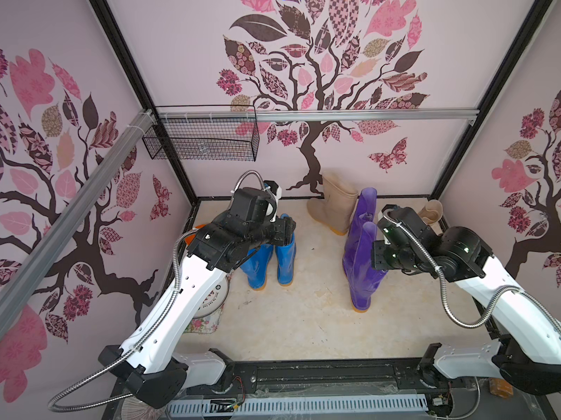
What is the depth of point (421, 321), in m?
0.862
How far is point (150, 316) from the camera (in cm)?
39.7
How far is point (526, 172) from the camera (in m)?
0.771
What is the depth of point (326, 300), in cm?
90.8
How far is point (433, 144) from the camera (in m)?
1.090
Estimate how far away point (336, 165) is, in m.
1.157
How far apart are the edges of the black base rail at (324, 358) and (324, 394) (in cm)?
9.2
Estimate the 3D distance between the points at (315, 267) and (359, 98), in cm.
64.8
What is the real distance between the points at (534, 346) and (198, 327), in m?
0.855
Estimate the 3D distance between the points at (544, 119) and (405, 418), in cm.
92.5
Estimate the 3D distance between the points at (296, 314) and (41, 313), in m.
0.644
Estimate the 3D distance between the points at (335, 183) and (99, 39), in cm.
81.4
